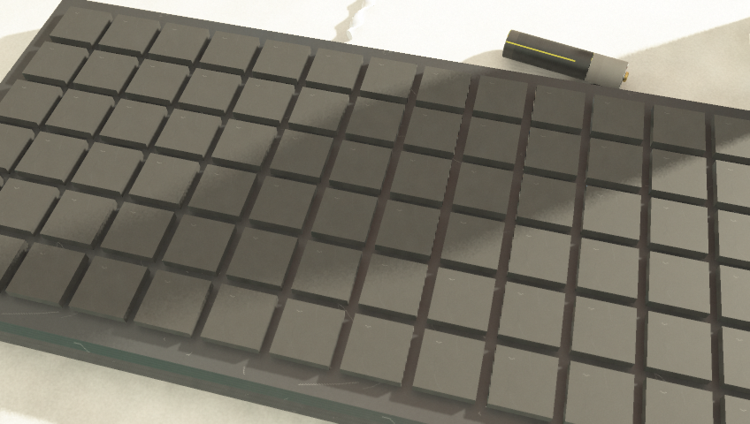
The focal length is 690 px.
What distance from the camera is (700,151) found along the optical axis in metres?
0.215

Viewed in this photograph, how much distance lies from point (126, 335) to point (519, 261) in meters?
0.109

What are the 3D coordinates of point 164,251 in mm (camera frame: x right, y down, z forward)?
(-61, 11, 198)

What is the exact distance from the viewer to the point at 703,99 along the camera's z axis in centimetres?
24.8

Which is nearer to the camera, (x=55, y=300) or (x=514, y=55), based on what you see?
(x=55, y=300)

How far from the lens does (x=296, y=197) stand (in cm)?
20.5

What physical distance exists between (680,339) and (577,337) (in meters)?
0.027

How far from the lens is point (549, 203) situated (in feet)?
0.667

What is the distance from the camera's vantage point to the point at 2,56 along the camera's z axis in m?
0.263

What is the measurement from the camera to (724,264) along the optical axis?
0.195m

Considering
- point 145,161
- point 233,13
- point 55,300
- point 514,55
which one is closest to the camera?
point 55,300

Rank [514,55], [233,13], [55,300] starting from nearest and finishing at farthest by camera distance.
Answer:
[55,300]
[514,55]
[233,13]

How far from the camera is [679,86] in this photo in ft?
0.827

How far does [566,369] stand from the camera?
178mm

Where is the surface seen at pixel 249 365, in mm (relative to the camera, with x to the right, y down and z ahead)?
(-33, 40, 179)

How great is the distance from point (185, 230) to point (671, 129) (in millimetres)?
154

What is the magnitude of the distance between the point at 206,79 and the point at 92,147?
4.3 cm

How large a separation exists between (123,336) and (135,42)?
0.111 m

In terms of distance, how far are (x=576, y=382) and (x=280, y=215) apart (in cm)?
9.3

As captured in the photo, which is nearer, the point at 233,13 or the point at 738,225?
the point at 738,225

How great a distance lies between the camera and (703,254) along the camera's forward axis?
0.195m

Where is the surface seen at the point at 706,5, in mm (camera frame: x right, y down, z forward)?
(133, -83, 276)

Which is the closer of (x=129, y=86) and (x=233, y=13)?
(x=129, y=86)
